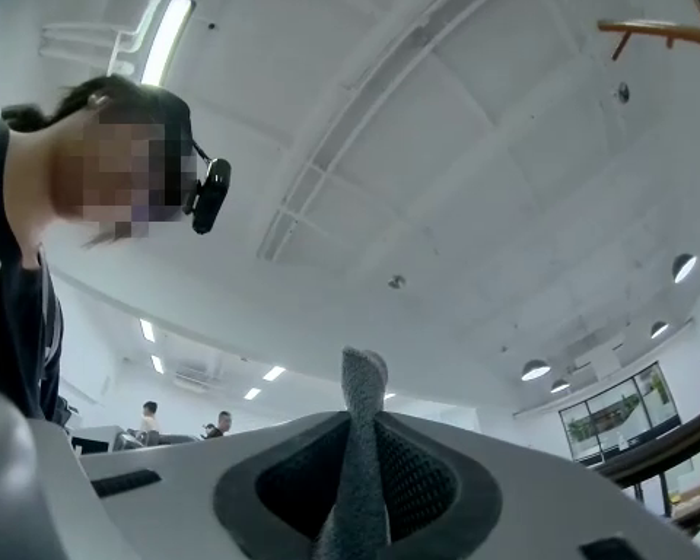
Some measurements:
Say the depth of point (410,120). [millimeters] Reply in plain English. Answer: Point (410,120) sits 1941 millimeters from the camera.
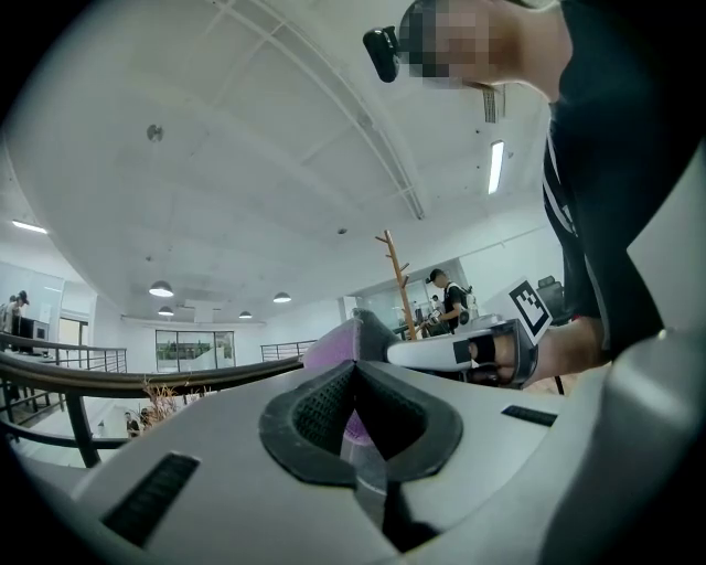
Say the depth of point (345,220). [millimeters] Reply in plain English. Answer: Point (345,220) sits 3843 millimeters from the camera.
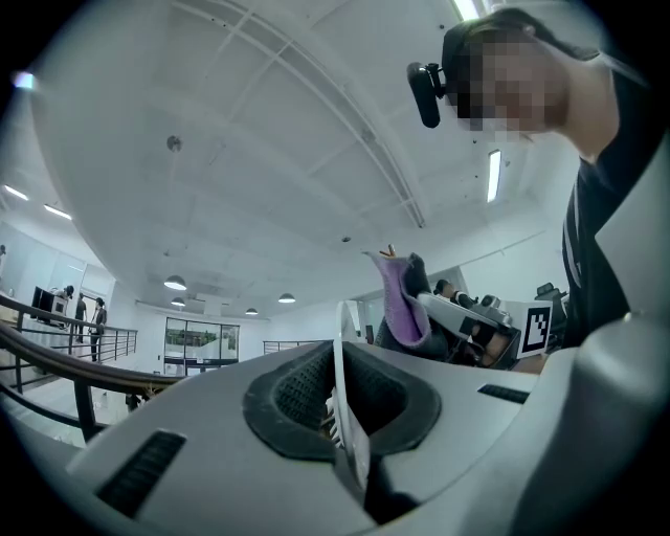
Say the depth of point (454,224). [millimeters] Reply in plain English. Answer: Point (454,224) sits 3250 millimeters from the camera.
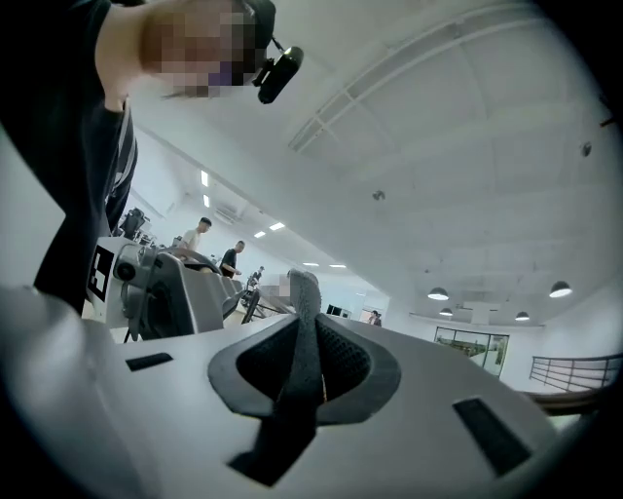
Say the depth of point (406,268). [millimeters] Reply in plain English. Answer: Point (406,268) sits 4708 millimeters from the camera.
